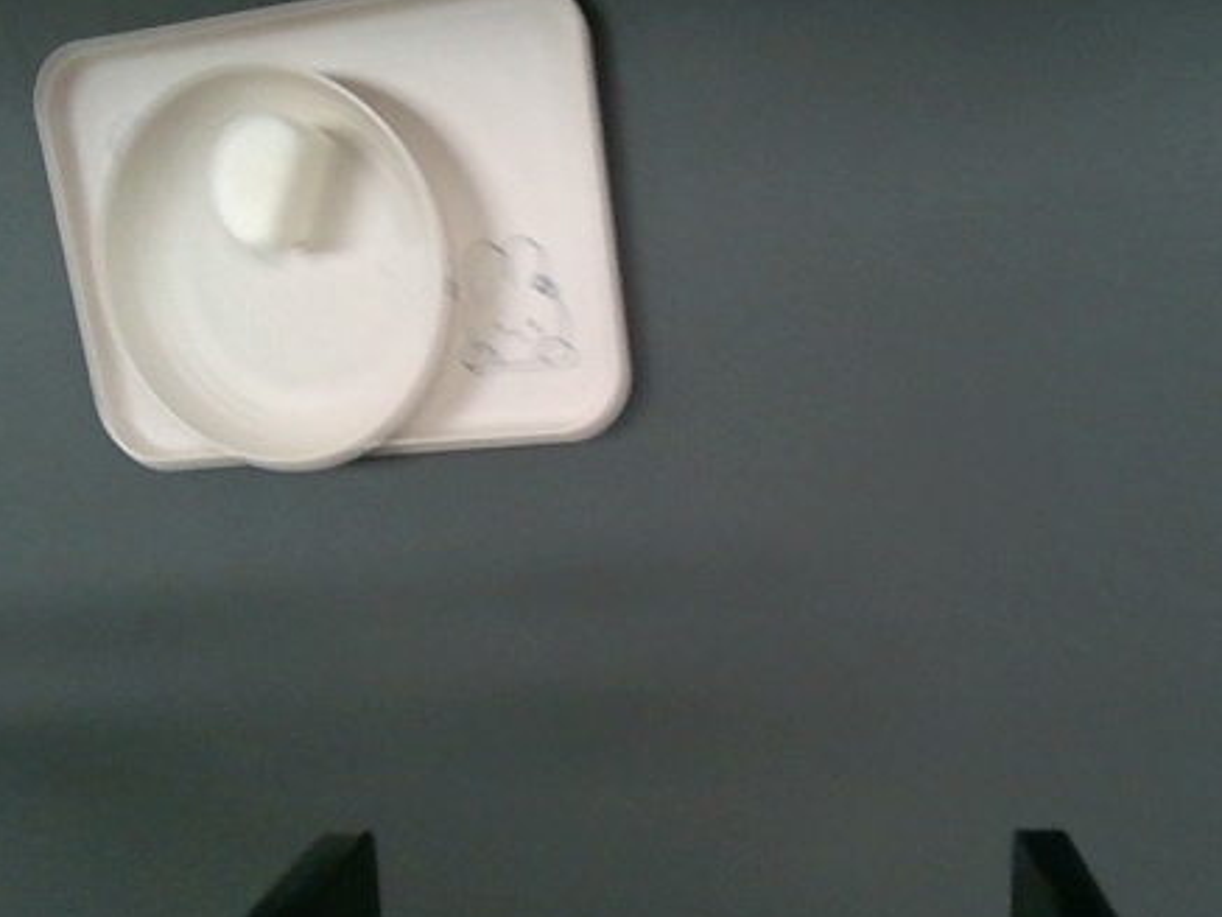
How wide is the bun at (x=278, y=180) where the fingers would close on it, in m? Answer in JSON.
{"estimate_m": 0.053}
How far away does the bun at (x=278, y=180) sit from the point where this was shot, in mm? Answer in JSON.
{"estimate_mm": 534}
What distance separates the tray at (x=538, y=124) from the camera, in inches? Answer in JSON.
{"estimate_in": 20.1}
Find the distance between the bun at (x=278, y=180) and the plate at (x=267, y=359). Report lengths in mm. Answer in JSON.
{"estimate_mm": 94}
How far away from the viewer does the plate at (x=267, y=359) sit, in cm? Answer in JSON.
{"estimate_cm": 56.9}
